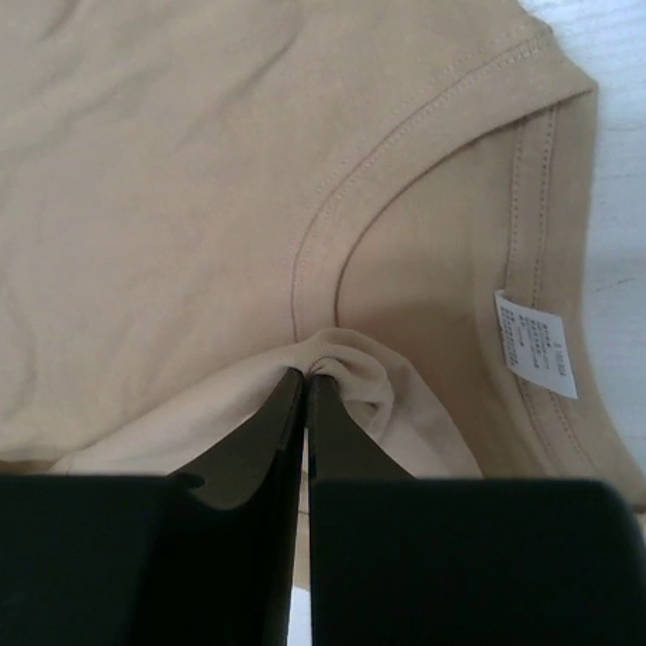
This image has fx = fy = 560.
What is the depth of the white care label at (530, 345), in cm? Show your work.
Physical size: about 2.1 cm
Endpoints: (503, 351), (564, 339)
Size in the image = sqrt((564 - 503)^2 + (351 - 339)^2) = 62 px
Distance = focal length * physical size / size in the image = 560 * 2.1 / 62 = 19.0 cm
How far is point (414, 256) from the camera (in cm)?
19.3
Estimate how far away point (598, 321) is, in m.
0.181
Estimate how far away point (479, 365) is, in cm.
19.8
